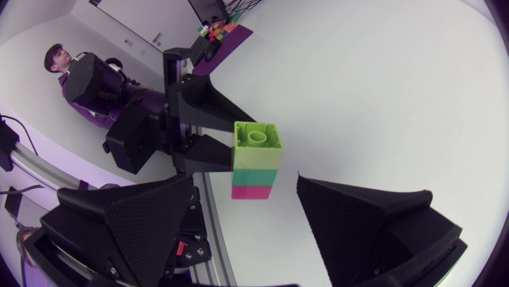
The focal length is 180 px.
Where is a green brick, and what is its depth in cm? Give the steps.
Position in the image: (253, 178)
Opposite edges: (233, 177), (275, 177)
Span in pixels = 275 − 233 = 42 px
Real span ≈ 3.1 cm
Depth = focal length × real span / span in pixels = 180 × 3.1 / 42 = 13.3 cm
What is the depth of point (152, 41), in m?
2.048
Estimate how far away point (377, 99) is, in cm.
22.8
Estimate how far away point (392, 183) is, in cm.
17.0
